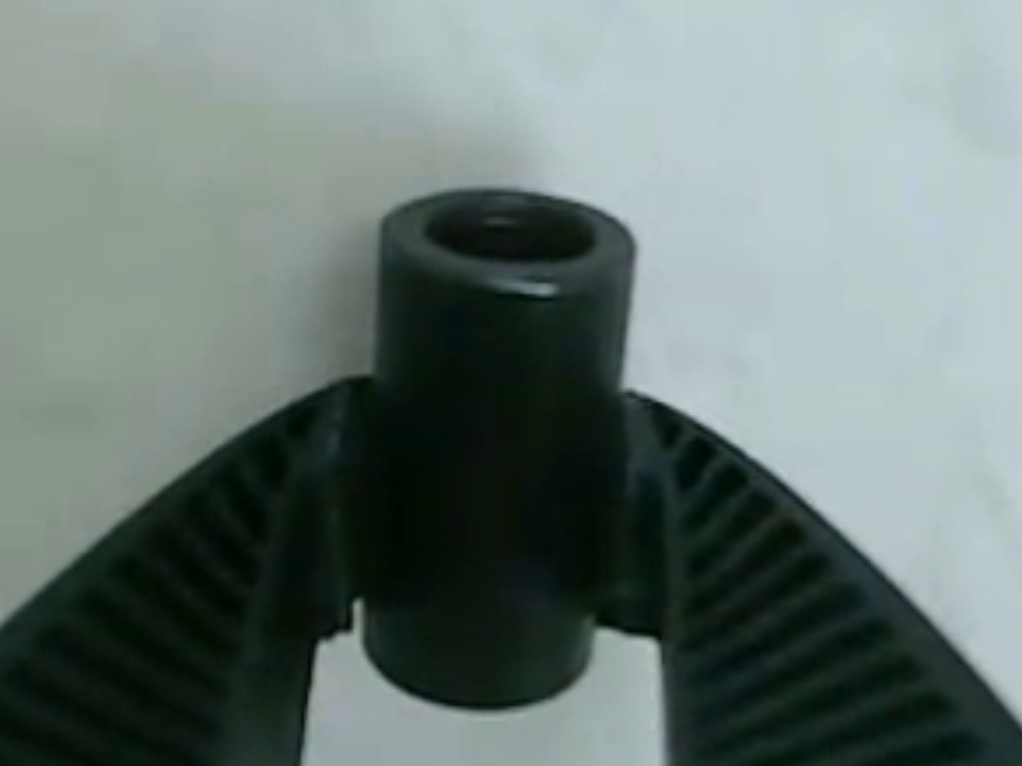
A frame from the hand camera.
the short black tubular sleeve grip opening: 2.0 cm
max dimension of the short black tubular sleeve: 4.0 cm
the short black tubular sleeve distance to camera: 10.9 cm
